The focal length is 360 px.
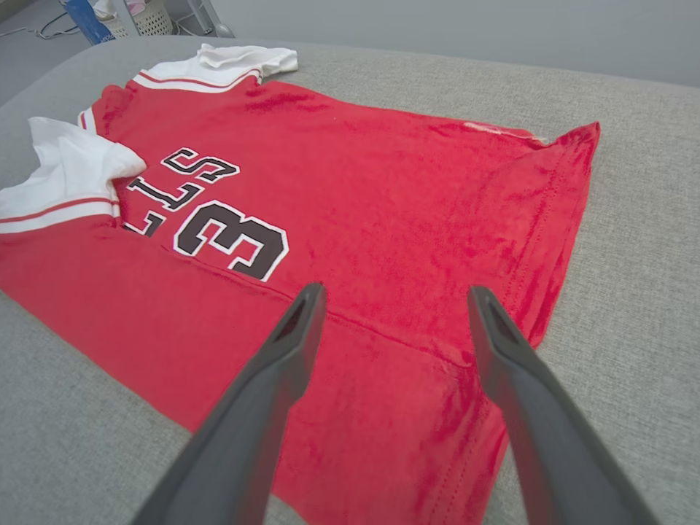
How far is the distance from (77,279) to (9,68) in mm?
2368

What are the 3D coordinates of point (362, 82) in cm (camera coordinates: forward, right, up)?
(31.1, 1.1, 15.6)

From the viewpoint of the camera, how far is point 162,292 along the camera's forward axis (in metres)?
0.229

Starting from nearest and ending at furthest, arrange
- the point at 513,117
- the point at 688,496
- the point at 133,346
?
1. the point at 688,496
2. the point at 133,346
3. the point at 513,117

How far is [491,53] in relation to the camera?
471mm

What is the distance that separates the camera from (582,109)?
0.799ft

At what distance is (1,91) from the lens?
5.454 feet

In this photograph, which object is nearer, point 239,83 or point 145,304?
point 145,304

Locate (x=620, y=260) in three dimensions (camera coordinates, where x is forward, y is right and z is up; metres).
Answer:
(0.174, 0.141, 0.001)

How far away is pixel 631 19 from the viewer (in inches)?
13.88

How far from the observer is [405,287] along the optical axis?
0.190m

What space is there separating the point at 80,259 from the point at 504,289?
0.276 metres

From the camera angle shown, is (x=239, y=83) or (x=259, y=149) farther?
(x=239, y=83)

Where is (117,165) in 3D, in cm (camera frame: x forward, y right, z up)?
(28.8, -17.9, 7.5)

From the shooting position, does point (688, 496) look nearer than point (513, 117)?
Yes

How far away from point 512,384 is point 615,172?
0.658 feet

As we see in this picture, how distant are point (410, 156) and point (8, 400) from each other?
29.9cm

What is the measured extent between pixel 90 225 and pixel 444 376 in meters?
0.265

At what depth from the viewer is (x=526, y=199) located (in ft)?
0.640

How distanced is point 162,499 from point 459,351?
0.137 meters

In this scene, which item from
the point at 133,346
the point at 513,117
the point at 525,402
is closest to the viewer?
the point at 525,402

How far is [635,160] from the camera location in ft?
0.680

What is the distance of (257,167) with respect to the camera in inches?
10.55
